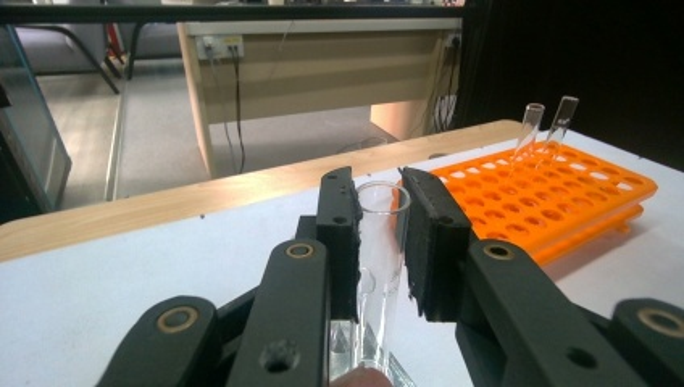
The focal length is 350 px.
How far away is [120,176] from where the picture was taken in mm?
1732

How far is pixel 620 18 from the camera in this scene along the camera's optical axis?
1.007 metres

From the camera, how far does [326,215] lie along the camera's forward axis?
0.280 ft

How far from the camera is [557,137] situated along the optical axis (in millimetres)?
372

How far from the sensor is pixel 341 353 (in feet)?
0.315

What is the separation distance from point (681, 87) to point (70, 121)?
305.5 cm

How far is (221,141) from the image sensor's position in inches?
65.77

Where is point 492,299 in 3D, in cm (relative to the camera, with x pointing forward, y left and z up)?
(6.3, -2.7, -1.9)

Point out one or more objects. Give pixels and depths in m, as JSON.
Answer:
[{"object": "tube", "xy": [379, 266], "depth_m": 0.095}]

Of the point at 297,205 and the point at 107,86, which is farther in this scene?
the point at 107,86

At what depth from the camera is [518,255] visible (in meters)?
0.073

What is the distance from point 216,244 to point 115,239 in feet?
0.307

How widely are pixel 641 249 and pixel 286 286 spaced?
40.7cm

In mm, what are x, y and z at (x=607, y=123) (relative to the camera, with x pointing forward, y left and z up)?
(1089, -834, 220)

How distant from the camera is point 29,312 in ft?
0.814

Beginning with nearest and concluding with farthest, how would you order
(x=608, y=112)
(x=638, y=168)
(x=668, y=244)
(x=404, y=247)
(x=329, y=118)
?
(x=404, y=247) < (x=668, y=244) < (x=638, y=168) < (x=608, y=112) < (x=329, y=118)

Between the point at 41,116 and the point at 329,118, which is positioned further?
the point at 329,118

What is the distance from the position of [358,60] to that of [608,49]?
93.4 cm
